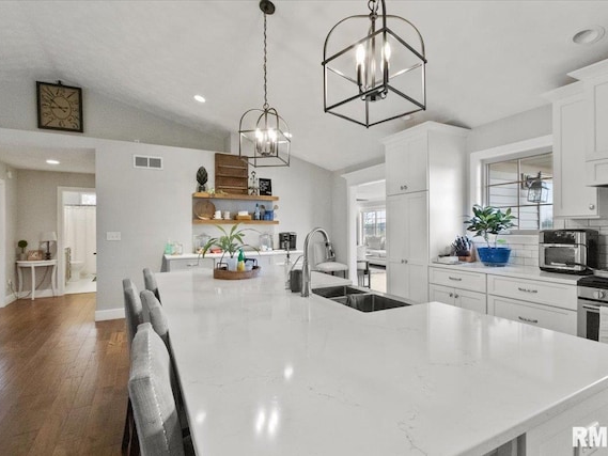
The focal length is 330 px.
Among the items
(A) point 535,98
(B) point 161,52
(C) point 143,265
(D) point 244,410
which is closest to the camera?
(D) point 244,410

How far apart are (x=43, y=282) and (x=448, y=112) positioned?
24.3 feet

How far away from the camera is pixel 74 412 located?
245 cm

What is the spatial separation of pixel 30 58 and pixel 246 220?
3525 mm

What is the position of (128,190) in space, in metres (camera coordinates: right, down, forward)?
(-2.63, -0.56, 5.09)

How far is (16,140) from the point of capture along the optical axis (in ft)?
15.5

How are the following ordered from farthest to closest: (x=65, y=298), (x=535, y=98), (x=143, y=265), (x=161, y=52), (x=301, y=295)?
(x=65, y=298)
(x=143, y=265)
(x=161, y=52)
(x=535, y=98)
(x=301, y=295)

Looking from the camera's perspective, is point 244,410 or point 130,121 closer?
point 244,410

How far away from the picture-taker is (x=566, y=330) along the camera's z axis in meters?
2.28

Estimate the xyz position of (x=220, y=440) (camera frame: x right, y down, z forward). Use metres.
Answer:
(-0.16, 0.41, 0.64)

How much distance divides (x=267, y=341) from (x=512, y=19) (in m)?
2.64

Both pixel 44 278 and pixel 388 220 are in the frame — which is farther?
pixel 44 278

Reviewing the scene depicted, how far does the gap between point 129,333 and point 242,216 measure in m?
3.81

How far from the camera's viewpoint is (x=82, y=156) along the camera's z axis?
17.8 feet

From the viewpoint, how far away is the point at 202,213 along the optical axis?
5634mm

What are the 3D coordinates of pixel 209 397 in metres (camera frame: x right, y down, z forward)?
(-0.23, 0.41, 0.82)

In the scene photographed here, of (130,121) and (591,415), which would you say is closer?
(591,415)

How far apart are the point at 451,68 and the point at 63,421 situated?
4.06m

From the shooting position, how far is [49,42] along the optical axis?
13.5 feet

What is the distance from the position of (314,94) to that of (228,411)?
12.2ft

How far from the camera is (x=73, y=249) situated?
867 centimetres

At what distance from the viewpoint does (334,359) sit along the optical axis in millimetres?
1029

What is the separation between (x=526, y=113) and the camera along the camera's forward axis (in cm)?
314
